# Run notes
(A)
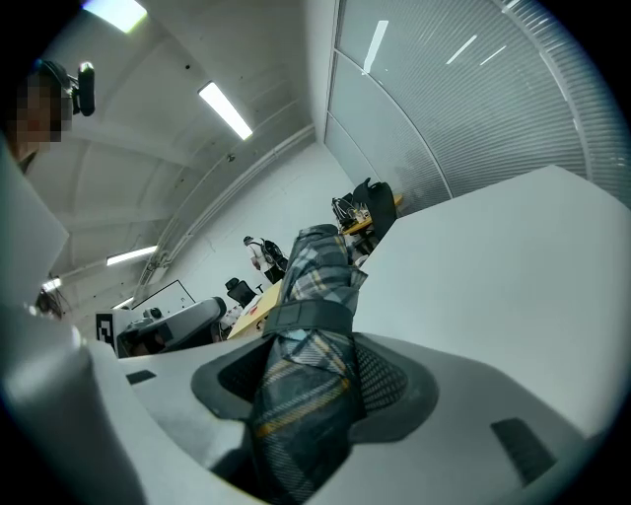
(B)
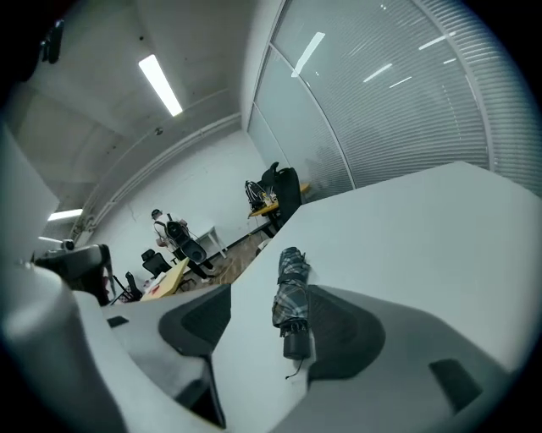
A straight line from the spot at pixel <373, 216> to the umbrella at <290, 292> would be 36.4 cm long.
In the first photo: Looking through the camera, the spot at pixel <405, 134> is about 101.7 cm away.
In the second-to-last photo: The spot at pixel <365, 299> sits 48.2 cm from the camera.
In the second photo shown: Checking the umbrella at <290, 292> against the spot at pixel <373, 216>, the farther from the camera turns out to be the spot at pixel <373, 216>.
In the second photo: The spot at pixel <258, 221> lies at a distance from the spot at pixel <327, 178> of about 215.5 cm.
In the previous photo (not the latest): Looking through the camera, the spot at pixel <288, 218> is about 336.3 cm away.
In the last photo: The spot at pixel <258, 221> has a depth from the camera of 325.1 cm.
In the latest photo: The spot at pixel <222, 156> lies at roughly 285.8 cm from the camera.
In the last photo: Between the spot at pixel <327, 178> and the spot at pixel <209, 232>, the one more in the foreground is the spot at pixel <327, 178>.
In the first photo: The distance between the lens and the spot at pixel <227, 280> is 375.0 cm.
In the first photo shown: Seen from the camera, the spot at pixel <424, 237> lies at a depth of 54.6 cm.
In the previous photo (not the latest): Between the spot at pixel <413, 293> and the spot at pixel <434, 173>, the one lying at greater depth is the spot at pixel <434, 173>.
